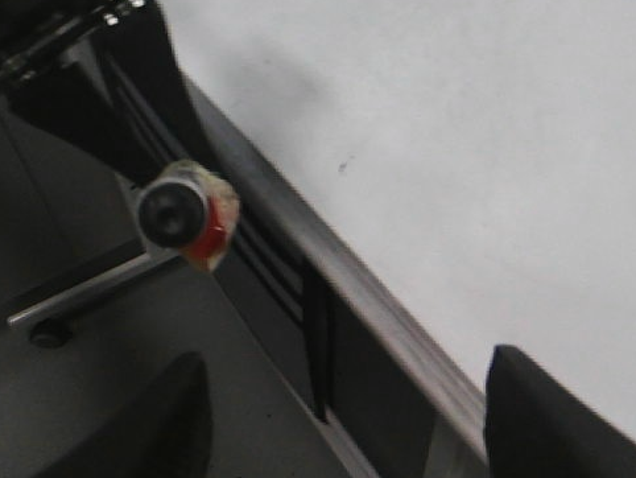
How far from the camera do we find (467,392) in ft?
0.859

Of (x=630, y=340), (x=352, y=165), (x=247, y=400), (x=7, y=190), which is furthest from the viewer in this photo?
(x=247, y=400)

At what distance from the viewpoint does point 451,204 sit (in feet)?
0.923

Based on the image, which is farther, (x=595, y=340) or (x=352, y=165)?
(x=352, y=165)

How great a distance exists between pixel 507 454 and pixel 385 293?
0.632ft

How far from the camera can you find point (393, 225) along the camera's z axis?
29.9cm

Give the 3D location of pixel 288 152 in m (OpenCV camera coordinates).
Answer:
(-0.016, -0.046, 0.346)

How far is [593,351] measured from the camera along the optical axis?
238mm

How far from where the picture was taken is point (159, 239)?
0.171 metres

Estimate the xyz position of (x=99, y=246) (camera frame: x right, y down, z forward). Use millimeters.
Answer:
(-414, 13, 1260)

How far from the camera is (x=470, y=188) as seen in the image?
276mm

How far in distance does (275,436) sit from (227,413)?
0.108m

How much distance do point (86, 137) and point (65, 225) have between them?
1.019m

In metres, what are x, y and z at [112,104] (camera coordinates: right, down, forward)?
(-0.072, -0.047, 0.232)

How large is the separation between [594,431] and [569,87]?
20.0 centimetres

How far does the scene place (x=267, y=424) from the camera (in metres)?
1.133

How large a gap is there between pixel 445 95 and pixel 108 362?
1127 millimetres

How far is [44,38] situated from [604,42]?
0.203 meters

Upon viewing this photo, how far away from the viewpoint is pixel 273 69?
361 mm

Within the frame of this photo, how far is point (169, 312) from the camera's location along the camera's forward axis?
1312 mm

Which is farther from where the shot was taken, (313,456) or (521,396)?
(313,456)

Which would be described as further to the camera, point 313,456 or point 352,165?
point 313,456

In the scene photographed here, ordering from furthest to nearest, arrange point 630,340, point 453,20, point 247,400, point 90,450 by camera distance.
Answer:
1. point 247,400
2. point 453,20
3. point 630,340
4. point 90,450
